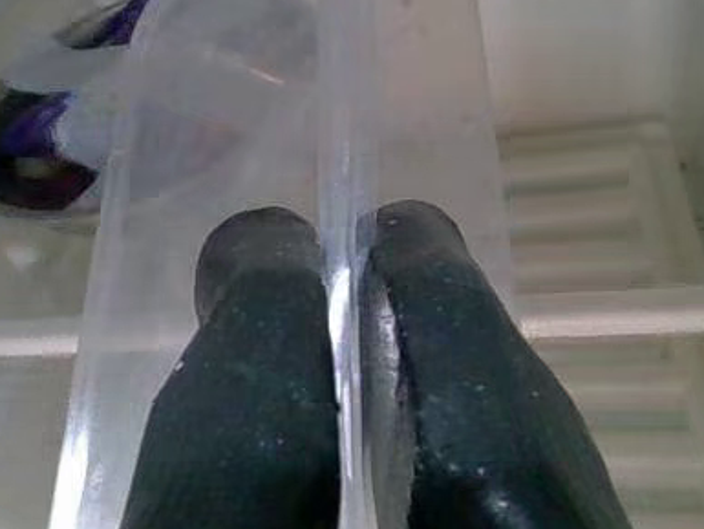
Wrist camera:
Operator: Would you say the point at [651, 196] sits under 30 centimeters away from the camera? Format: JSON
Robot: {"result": false}
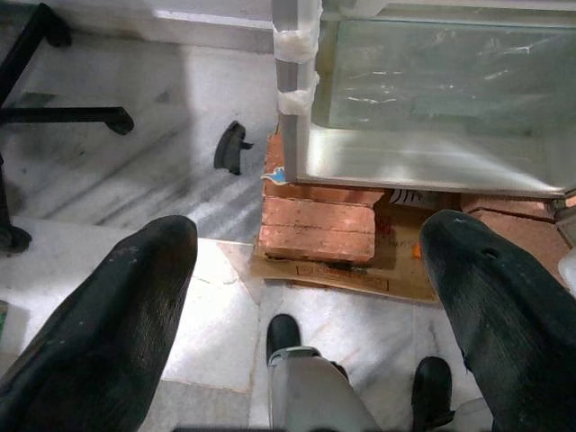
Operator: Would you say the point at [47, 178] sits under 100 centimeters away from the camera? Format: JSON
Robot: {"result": true}
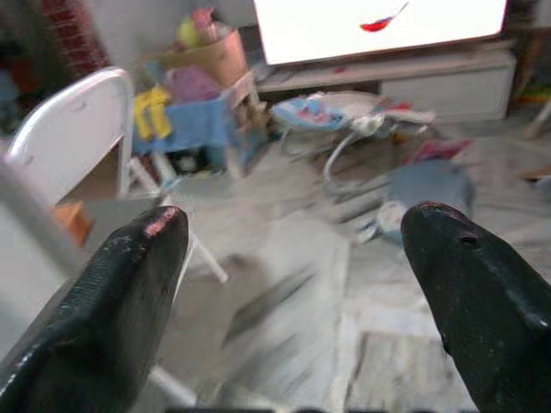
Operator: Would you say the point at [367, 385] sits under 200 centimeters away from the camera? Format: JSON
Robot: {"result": true}
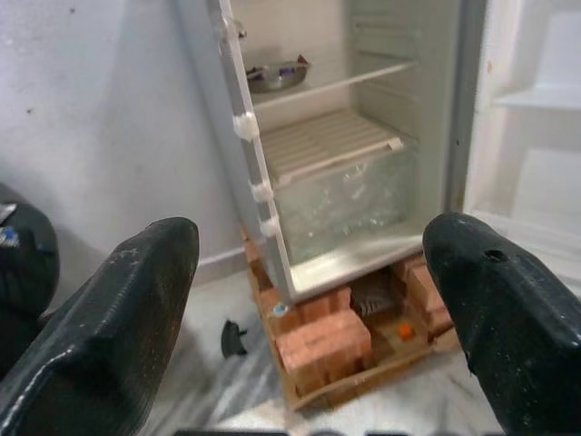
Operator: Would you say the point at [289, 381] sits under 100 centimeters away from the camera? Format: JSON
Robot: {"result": true}
